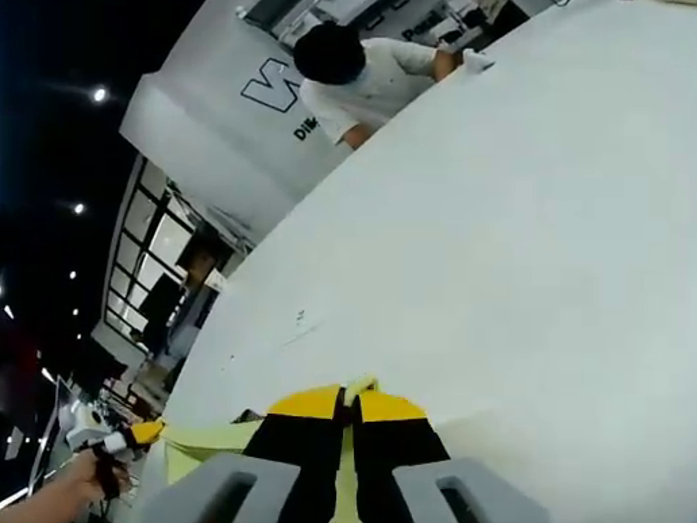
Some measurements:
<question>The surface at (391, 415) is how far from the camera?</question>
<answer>Its depth is about 0.084 metres.</answer>
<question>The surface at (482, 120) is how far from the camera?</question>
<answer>Its depth is about 0.331 metres.</answer>
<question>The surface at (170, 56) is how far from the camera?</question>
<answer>Its depth is about 1.799 metres.</answer>
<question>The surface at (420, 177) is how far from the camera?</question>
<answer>Its depth is about 0.368 metres.</answer>
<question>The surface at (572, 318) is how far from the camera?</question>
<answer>Its depth is about 0.118 metres.</answer>
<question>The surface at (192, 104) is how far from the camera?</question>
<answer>Its depth is about 2.017 metres.</answer>
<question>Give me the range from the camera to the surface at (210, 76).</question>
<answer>Roughly 1.961 metres.</answer>
